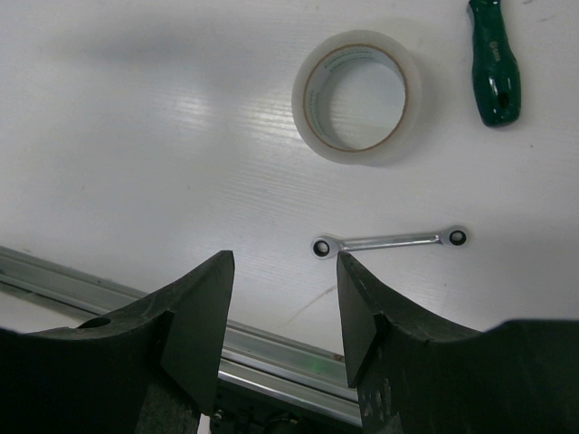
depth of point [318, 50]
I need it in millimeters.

268 millimeters.

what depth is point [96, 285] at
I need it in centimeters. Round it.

44 centimeters.

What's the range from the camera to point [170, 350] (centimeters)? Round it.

8 centimeters.

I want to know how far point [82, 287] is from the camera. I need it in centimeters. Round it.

45 centimeters.

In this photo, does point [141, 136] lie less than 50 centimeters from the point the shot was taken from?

Yes.

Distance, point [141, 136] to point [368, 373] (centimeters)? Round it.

37 centimeters.

